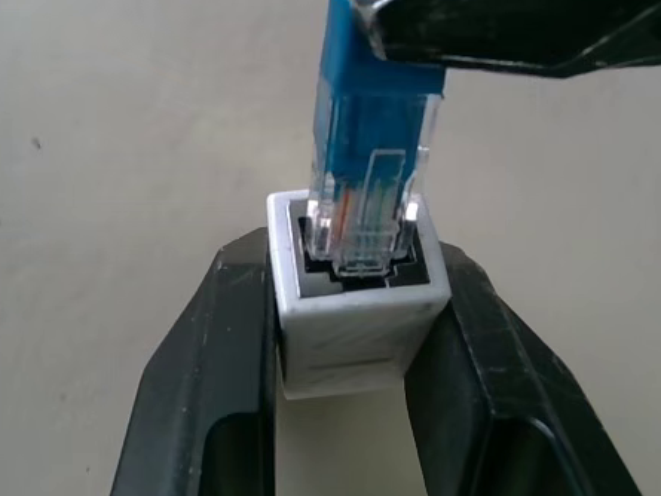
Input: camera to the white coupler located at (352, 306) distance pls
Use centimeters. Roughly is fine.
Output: The depth is 7 centimeters.
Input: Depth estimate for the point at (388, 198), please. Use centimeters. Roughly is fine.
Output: 7 centimeters from the camera.
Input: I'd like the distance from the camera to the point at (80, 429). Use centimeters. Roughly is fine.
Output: Roughly 9 centimeters from the viewpoint.
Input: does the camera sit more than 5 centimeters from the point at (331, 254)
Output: Yes.
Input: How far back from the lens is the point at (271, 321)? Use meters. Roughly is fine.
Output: 0.07 meters or so.
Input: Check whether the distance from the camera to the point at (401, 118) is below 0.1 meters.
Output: Yes.
